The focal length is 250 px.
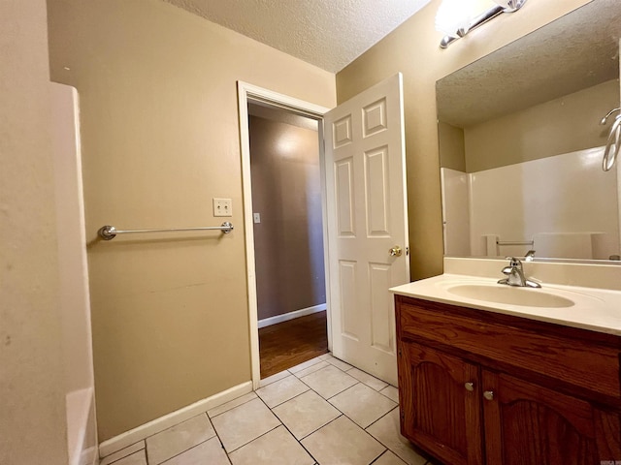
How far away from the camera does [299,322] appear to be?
2.79 metres

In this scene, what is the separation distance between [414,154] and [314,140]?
69.6 inches

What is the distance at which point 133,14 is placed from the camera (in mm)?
1262

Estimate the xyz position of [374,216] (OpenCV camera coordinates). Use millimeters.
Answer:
(412, -104, 1607)

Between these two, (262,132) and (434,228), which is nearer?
(434,228)

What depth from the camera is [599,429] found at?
0.63 metres

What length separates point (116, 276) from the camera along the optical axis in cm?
119

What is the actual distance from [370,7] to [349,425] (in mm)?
2278

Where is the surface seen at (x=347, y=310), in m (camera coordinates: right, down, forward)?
(0.28, 0.58, 1.83)

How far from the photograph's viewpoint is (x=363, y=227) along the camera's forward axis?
1674 millimetres

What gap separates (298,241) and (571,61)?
2444 millimetres

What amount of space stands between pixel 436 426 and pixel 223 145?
1.72 metres

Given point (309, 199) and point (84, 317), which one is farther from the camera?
point (309, 199)

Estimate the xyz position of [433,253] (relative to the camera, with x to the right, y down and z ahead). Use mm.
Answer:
(744, 126, 1503)

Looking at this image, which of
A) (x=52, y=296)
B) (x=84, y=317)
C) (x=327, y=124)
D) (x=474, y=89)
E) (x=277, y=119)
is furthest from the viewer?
(x=277, y=119)

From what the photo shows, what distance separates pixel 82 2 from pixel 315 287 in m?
2.89

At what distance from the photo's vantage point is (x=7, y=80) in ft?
1.23

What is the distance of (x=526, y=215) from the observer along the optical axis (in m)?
1.17

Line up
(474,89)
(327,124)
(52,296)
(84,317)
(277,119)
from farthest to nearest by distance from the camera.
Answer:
(277,119), (327,124), (474,89), (84,317), (52,296)

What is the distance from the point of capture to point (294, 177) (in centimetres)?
293

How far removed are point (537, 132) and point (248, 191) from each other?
151cm

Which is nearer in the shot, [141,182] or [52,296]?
[52,296]

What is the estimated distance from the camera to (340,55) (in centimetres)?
181
